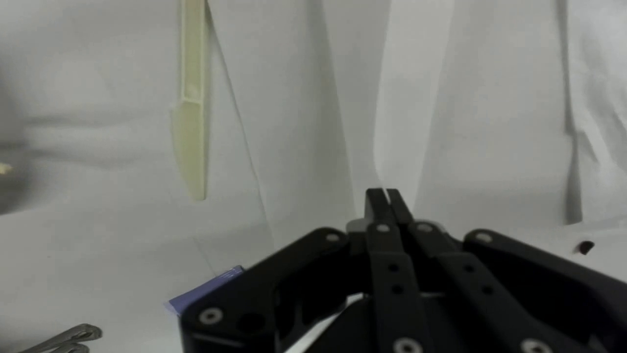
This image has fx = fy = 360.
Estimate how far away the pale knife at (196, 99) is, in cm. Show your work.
True span ≈ 1.6 cm
Endpoints: (179, 99), (209, 100)
Span in pixels = √((209 − 179)² + (100 − 99)²) = 30 px
Distance = focal length × true span / span in pixels = 360 × 1.6 / 30 = 19.2 cm
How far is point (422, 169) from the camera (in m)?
0.21
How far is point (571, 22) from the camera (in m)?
0.17
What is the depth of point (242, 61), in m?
0.18
